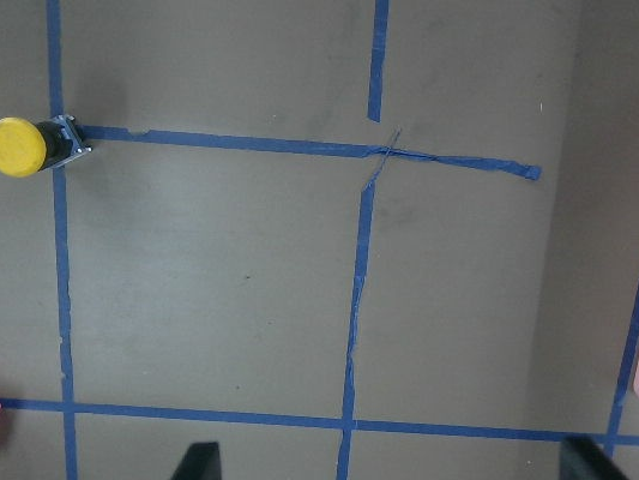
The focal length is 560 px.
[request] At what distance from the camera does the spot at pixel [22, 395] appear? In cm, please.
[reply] approximately 49.3 cm
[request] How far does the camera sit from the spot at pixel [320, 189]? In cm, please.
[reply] approximately 44.2 cm
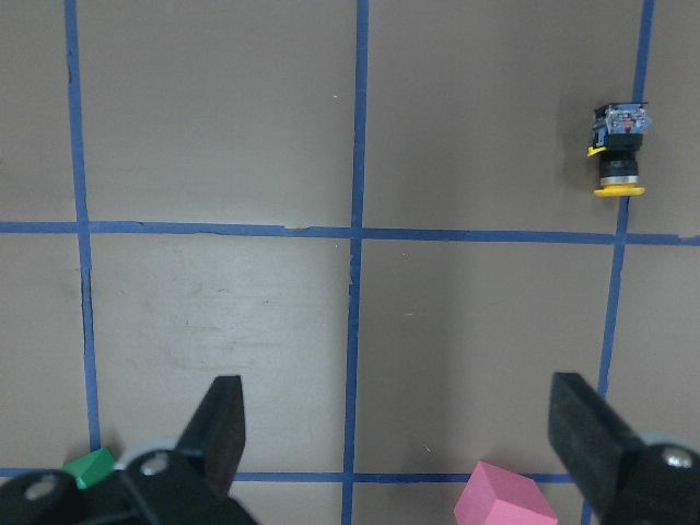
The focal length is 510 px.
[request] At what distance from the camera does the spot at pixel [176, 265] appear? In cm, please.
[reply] approximately 45.1 cm
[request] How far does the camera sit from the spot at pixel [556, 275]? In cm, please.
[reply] approximately 46.4 cm
